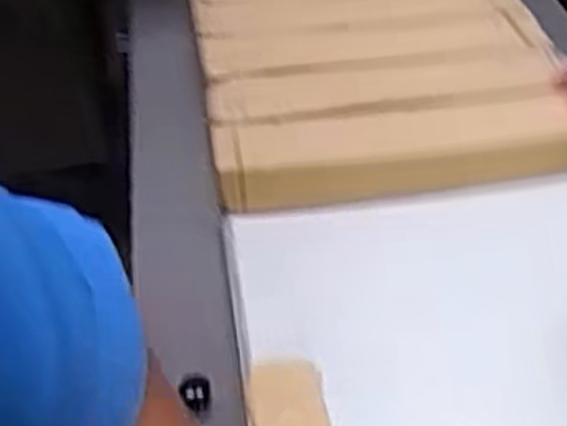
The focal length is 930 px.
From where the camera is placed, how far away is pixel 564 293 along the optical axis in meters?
0.856

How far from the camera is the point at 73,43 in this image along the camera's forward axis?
5.912 feet

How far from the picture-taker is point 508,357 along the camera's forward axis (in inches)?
34.31

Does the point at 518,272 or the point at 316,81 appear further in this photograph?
the point at 316,81

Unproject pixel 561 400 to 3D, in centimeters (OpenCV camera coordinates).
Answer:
(25.4, 17.1, 84.5)

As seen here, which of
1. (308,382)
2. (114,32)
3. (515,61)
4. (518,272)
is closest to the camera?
(308,382)

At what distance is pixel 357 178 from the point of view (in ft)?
2.915

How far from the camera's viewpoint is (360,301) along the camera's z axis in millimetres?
905

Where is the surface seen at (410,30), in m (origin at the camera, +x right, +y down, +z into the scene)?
(0.147, -0.212, 1.066)

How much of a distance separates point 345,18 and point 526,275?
1.285 ft

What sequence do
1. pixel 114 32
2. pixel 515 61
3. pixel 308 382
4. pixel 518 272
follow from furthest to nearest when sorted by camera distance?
1. pixel 114 32
2. pixel 515 61
3. pixel 518 272
4. pixel 308 382

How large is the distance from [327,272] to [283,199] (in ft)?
0.275

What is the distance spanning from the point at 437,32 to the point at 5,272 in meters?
0.825

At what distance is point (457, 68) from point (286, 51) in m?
0.193

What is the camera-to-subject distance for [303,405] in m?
0.691

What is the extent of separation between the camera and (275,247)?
35.39 inches

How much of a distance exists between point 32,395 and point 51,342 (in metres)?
0.018

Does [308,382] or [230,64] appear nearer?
[308,382]

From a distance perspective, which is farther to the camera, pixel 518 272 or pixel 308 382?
pixel 518 272

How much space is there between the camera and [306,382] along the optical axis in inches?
27.65

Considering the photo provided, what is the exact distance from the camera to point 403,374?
89.3 centimetres

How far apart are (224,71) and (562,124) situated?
35.6 centimetres

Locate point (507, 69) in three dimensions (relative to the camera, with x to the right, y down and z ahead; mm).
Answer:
(236, -151, 964)
